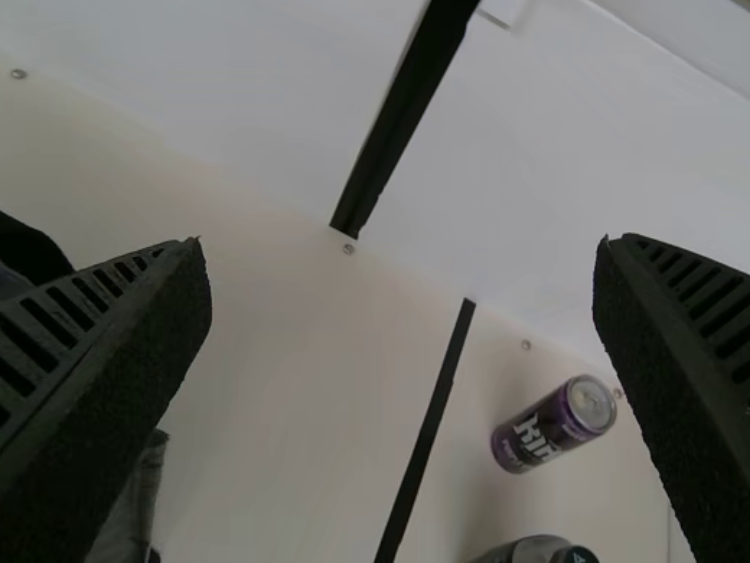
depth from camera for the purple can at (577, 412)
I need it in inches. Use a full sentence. The purple can at (577, 412) has a depth from the camera of 20.4 inches.
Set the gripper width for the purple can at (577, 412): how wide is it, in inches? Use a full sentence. A grasp on the purple can at (577, 412) requires a jaw opening of about 2.0 inches.
